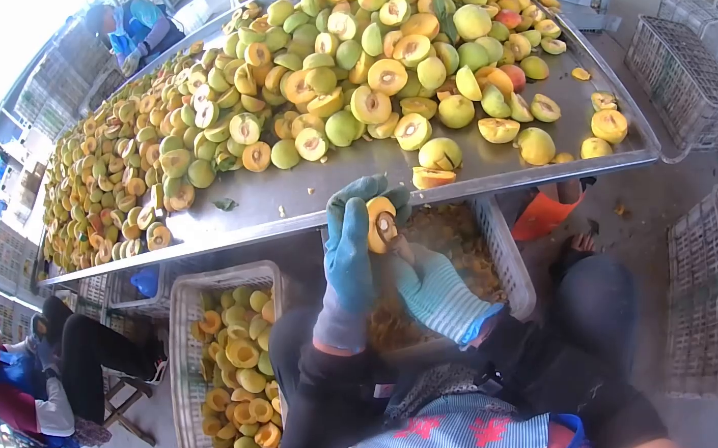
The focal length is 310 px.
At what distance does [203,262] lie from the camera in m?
0.982

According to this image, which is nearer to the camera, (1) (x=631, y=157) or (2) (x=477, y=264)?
(1) (x=631, y=157)

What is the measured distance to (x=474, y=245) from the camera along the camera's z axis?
69.5 centimetres

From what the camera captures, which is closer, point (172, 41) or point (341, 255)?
point (341, 255)

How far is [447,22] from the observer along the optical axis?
46.2cm

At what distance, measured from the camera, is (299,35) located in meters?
0.549

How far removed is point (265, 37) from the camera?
54.7 cm

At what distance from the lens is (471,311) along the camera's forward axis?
28.7 cm

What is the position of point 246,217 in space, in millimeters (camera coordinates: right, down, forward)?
(-208, -11, 549)

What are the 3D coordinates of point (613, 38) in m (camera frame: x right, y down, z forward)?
(1.119, -0.862, 0.870)

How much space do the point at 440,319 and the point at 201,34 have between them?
4.978ft

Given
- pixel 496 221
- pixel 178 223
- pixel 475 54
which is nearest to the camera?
pixel 475 54

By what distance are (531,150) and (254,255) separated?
1022mm

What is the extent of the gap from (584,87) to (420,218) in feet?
1.699

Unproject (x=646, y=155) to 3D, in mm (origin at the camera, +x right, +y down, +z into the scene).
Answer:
(412, -102, 301)

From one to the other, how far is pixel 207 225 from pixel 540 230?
29.51 inches

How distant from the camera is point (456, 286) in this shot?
1.008ft

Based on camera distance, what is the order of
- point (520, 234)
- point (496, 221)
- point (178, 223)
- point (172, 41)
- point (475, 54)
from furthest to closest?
point (172, 41)
point (520, 234)
point (178, 223)
point (496, 221)
point (475, 54)

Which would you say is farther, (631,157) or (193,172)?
(193,172)

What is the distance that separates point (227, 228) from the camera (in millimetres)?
560

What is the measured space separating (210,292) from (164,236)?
26.2cm

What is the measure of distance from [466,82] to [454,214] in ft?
1.433

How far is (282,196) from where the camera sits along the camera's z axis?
20.86 inches
